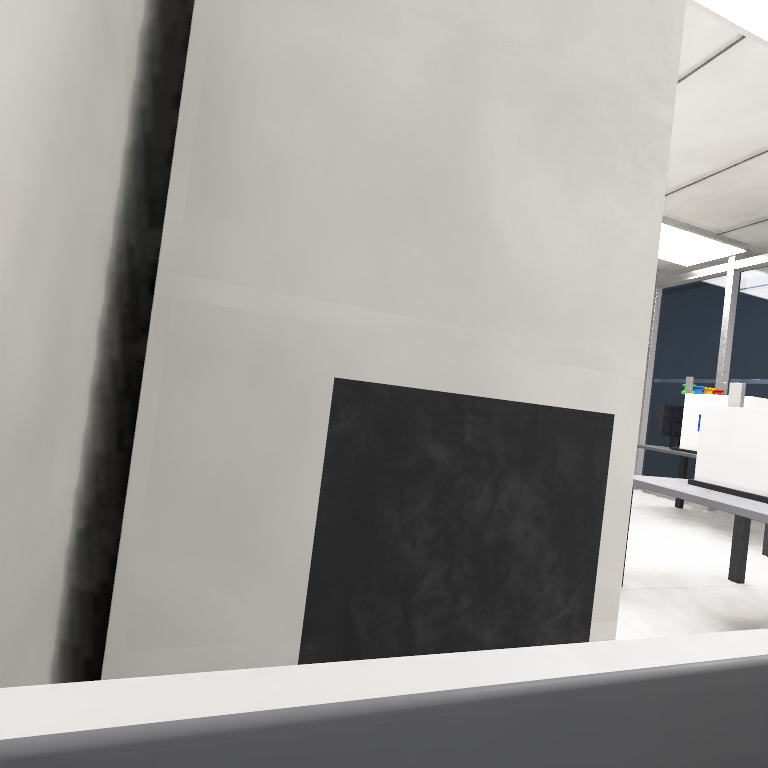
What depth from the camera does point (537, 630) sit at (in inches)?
28.06

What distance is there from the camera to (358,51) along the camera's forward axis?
60.2 centimetres

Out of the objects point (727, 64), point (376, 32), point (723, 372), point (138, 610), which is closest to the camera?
point (138, 610)

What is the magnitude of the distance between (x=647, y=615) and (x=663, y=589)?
0.476 m

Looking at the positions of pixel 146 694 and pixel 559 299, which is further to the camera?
pixel 559 299

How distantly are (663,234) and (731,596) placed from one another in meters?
3.941

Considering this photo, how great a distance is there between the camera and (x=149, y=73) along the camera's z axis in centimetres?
59.2

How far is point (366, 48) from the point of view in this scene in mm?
605

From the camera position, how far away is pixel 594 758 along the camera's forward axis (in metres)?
0.071

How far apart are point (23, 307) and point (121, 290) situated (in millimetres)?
260

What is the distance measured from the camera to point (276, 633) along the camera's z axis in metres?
0.581

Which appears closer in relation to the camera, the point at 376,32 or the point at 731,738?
the point at 731,738

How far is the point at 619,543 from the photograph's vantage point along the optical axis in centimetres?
76.4

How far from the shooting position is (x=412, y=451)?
638mm

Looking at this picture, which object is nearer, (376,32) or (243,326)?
(243,326)

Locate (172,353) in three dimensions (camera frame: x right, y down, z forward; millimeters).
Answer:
(-270, -39, 535)

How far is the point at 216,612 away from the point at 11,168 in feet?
1.731

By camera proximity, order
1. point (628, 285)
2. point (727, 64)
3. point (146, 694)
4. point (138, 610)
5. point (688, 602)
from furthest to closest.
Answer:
point (727, 64) → point (688, 602) → point (628, 285) → point (138, 610) → point (146, 694)

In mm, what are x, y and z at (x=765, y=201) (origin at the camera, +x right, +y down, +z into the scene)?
(3638, -1740, 3992)

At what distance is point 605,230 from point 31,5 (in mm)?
784

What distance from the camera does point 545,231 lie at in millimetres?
704

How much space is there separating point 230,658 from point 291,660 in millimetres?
83

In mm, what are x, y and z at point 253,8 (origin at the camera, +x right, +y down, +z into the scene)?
(-174, -500, 558)
